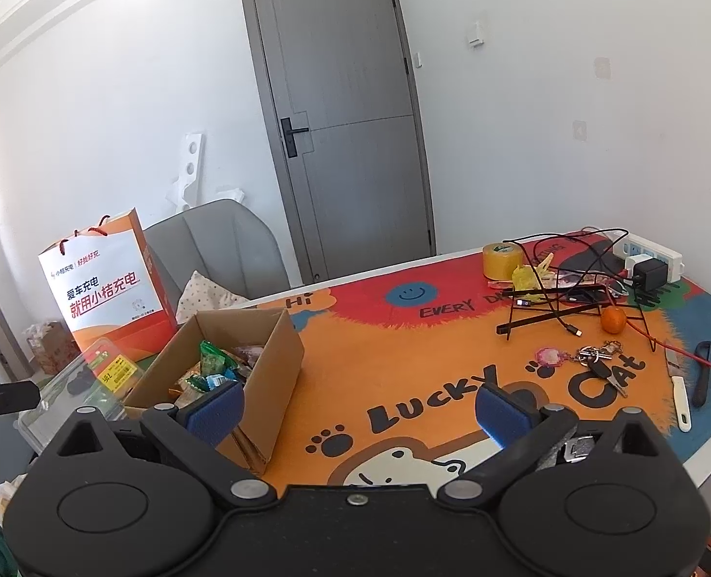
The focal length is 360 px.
Q: Checking: how far is the tape roll at (502, 260) from my camera right now?
A: 63.0 centimeters
Q: Checking: how far is the colourful table mat at (396, 366) from my camera right now?
A: 49.4 centimeters
Q: Checking: how far is the open cardboard box at (275, 361) from my camera right now?
A: 41.5 centimeters
Q: Checking: how far is the power strip at (657, 252) from my camera right now?
A: 50.0 centimeters
Q: Checking: how far is the grey chair at (221, 249) from my camera right now?
A: 113.2 centimeters
Q: Checking: how far is the point at (396, 246) from my camera right now?
A: 231.4 centimeters
Q: Given the point at (162, 376) and the point at (405, 116), return the one closer to the camera.
A: the point at (162, 376)
